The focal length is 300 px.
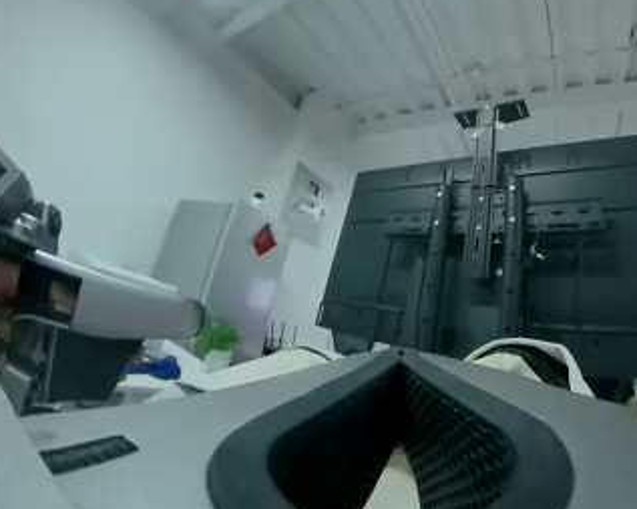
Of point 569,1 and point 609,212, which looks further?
point 569,1

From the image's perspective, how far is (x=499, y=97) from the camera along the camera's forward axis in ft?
6.471

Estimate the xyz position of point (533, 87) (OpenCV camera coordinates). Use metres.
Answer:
(1.626, -1.283, 1.721)

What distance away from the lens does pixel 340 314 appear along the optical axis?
3.751 feet

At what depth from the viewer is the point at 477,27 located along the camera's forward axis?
144.9 cm

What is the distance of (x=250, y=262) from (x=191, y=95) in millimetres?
1275

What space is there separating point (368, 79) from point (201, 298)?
6.903ft

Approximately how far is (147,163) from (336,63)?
1636mm

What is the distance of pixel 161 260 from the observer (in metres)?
1.930

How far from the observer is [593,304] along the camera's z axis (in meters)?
0.556

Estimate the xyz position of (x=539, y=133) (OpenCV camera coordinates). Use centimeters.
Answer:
(204.7, -110.5, 219.1)

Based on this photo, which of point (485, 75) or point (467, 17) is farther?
point (485, 75)

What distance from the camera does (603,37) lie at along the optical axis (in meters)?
1.053

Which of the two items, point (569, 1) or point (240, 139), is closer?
point (569, 1)

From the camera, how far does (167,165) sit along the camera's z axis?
1.967m

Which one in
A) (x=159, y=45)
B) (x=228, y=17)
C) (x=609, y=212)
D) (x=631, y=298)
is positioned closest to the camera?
(x=631, y=298)

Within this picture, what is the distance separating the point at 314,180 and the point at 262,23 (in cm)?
138.4

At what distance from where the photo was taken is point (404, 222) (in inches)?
38.23

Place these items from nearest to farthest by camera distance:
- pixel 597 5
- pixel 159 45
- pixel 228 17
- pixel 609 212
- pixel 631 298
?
pixel 631 298
pixel 609 212
pixel 597 5
pixel 159 45
pixel 228 17

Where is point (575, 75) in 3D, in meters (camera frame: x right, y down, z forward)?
(1.824, -1.281, 1.431)

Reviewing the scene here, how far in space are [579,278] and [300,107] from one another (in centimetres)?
269.0

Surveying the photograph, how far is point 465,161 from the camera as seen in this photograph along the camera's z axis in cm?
94.7

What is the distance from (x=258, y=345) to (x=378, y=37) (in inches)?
88.43
